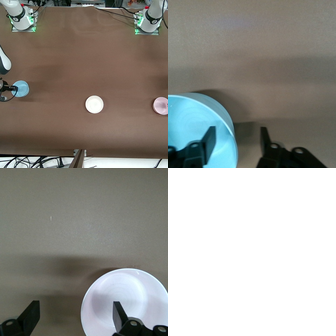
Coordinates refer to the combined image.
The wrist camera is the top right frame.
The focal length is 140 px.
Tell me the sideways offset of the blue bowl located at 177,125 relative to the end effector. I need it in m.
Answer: Left by 0.08 m.
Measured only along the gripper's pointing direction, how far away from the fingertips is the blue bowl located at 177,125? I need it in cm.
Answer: 1 cm.
